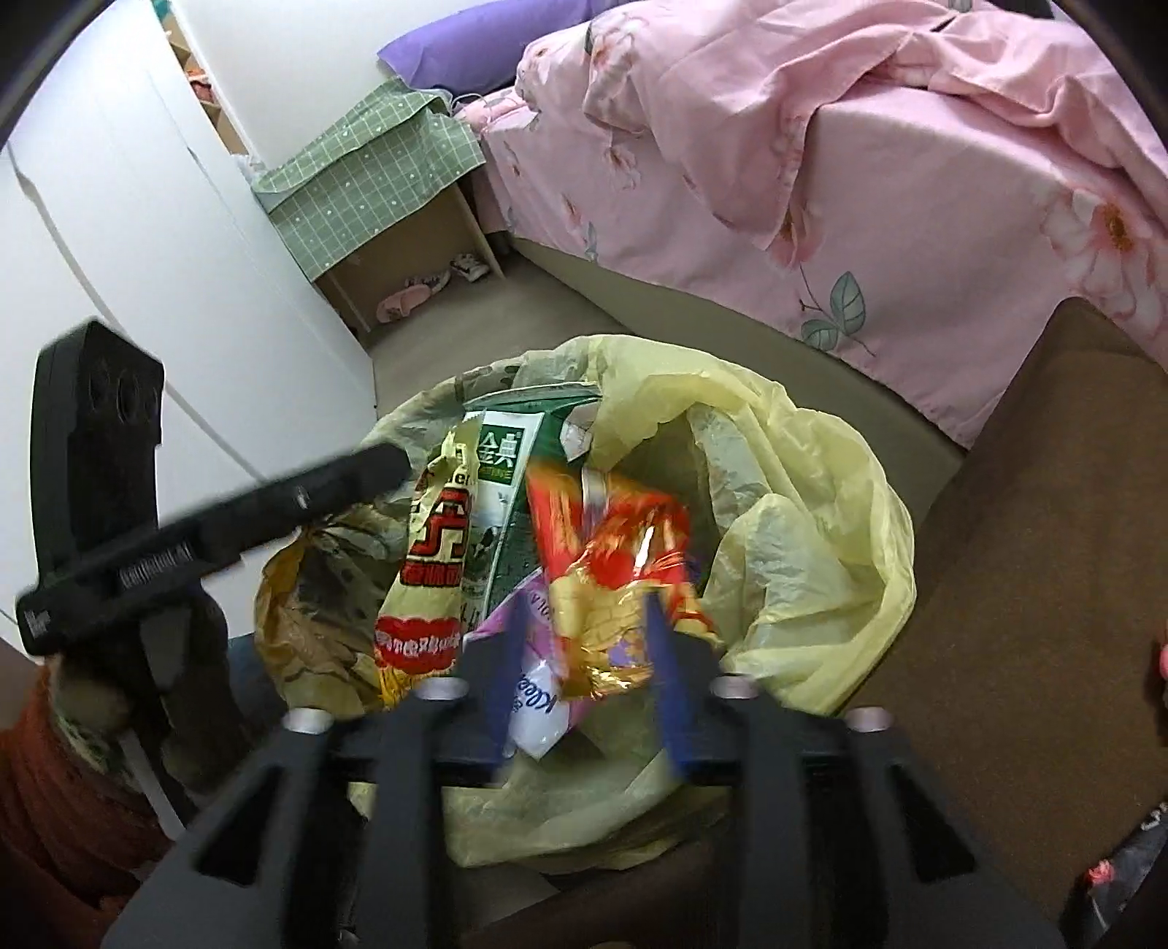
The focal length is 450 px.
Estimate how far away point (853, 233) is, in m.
0.279
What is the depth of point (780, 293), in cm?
42.1
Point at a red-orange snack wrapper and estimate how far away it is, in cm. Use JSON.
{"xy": [610, 539], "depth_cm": 16.7}
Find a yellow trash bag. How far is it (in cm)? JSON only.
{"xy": [801, 525], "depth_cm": 12.7}
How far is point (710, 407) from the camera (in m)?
0.160
